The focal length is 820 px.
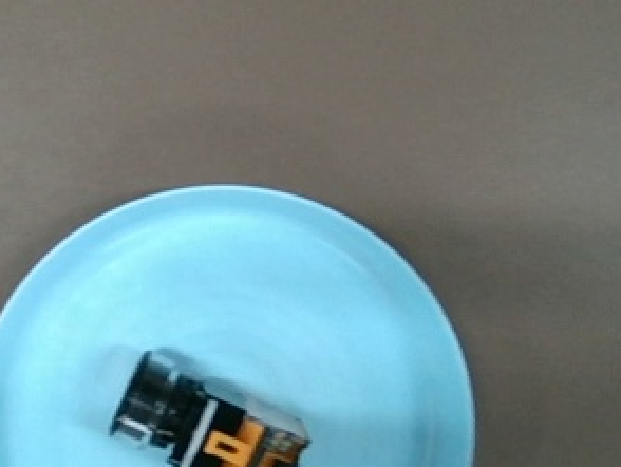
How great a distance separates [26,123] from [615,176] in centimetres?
22.5

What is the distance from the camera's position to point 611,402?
33.7 centimetres

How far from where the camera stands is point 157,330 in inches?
12.03

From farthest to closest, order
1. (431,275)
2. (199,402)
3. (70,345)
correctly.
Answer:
(431,275) > (70,345) > (199,402)

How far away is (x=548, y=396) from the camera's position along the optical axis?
33.3 centimetres

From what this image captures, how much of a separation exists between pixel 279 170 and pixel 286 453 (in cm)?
10.5

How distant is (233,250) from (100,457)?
0.096 meters

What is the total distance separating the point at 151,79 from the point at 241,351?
0.108 m

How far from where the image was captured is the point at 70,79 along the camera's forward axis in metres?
0.302

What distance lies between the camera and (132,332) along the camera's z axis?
30.4 centimetres

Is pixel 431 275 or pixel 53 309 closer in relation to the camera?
pixel 53 309

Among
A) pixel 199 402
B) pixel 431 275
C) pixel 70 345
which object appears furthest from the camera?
pixel 431 275

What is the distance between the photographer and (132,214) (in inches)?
11.56

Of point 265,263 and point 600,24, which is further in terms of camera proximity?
point 600,24

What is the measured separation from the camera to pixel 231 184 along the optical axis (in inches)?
12.30

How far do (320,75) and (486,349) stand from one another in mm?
124

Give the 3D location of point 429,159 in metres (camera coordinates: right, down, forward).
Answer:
(0.044, -0.027, 0.323)

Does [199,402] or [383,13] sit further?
[383,13]

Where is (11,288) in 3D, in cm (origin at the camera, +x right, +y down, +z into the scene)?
(-11.5, 2.1, 30.2)

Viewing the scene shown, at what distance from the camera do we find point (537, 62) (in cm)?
32.7

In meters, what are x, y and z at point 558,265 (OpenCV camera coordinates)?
(0.094, 0.013, 0.331)

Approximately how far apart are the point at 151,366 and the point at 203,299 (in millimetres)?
33

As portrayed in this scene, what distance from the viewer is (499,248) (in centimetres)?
32.8
